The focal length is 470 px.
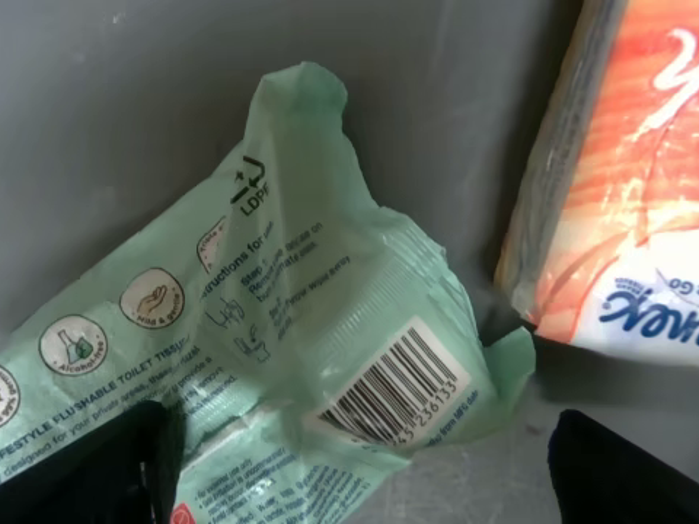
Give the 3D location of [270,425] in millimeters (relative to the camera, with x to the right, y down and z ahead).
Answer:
(-15, 31, 88)

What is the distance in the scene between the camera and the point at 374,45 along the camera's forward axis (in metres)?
0.099

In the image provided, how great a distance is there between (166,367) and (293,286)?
33 millimetres

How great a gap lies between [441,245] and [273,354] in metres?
0.043

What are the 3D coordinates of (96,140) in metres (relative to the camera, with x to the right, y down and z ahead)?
(-0.061, -0.029, 0.115)

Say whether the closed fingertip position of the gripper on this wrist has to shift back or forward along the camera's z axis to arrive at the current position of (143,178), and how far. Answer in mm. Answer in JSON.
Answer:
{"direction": "forward", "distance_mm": 19}

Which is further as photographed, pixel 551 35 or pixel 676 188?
pixel 551 35

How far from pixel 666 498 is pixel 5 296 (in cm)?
15.0

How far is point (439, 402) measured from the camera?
8.6 centimetres

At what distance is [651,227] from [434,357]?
4.1cm

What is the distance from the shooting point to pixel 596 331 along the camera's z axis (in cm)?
7.7

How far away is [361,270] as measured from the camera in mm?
85

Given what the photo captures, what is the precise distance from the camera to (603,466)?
0.245ft

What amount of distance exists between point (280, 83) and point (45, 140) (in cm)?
7.0

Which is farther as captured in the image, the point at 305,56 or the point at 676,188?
the point at 305,56

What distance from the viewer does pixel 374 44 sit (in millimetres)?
99

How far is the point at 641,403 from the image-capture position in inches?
3.97

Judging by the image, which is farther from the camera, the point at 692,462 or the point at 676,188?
the point at 692,462

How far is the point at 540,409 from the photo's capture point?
10.6 cm

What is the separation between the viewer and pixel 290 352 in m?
0.085

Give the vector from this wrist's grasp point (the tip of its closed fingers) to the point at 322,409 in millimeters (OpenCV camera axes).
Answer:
(-6, -8, -11)

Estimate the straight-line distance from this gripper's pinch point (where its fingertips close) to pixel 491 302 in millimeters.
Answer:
40

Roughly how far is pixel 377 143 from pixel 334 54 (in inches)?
0.82

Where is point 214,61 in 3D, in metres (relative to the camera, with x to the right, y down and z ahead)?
(-0.030, -0.045, 0.106)

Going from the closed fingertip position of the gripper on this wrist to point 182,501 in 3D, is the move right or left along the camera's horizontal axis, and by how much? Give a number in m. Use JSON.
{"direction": "left", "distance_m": 0.035}
